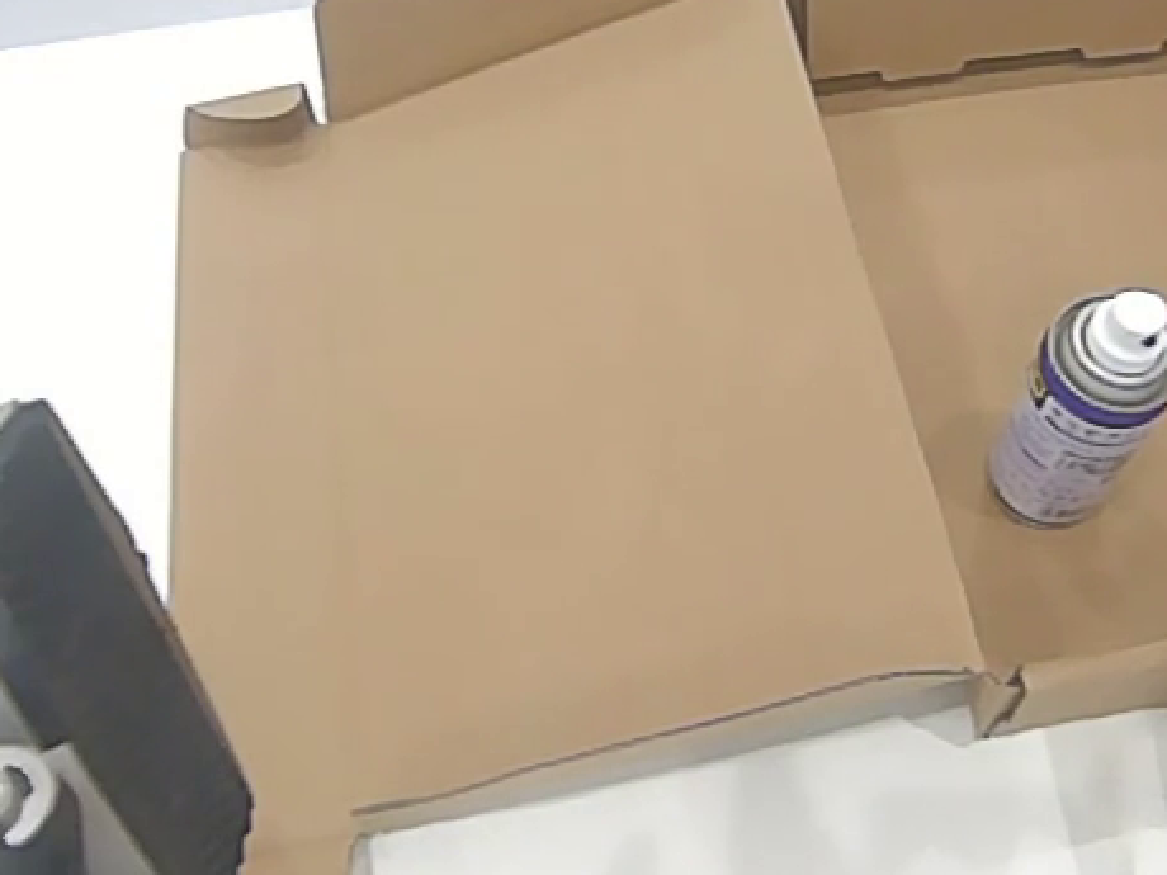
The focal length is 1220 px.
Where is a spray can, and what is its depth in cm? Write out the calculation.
Pixel: (1079, 409)
Edges: (1035, 384), (1150, 433)
Size in pixels = sqrt((1150 - 1035)^2 + (433 - 384)^2) = 125 px
Physical size ≈ 3.8 cm
Distance = focal length * physical size / size in pixels = 1220 * 3.8 / 125 = 37.1 cm
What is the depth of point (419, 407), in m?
0.453
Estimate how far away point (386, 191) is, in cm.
50.5
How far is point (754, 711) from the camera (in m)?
0.374
